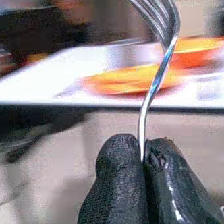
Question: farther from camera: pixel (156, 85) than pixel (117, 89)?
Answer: No.

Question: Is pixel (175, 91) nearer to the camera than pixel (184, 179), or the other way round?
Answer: Pixel (184, 179).

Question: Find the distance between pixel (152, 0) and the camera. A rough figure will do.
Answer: Approximately 12 cm.

